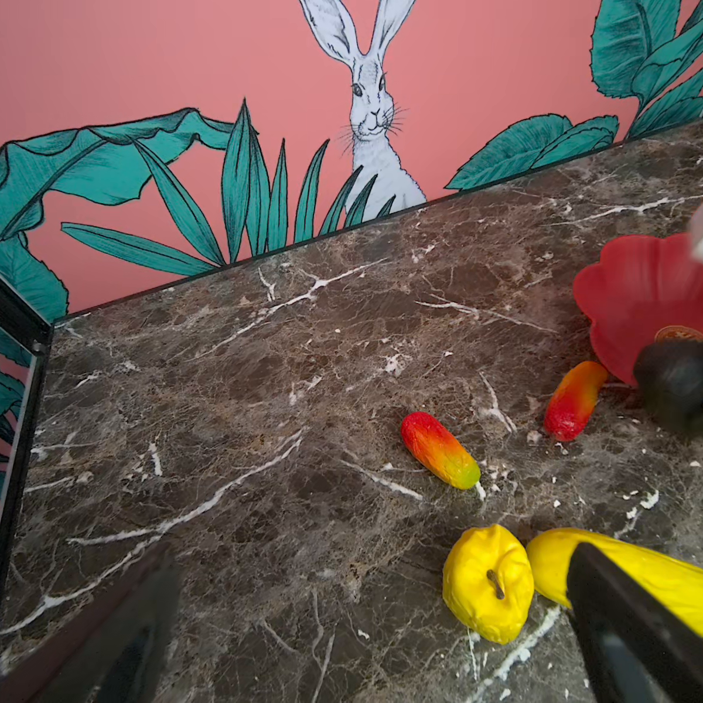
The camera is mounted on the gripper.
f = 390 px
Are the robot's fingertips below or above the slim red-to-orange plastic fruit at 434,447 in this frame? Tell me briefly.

The robot's fingertips appear below the slim red-to-orange plastic fruit at 434,447 in the frame.

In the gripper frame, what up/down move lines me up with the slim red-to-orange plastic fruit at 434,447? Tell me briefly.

It's 14.9 cm down in the gripper's frame.

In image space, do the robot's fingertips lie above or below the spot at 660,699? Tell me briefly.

In the picture, the robot's fingertips are above the spot at 660,699.

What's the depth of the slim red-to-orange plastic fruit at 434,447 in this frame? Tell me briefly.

The depth is 35.0 cm.

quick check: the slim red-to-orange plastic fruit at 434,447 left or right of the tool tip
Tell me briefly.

Right, judging by the image.

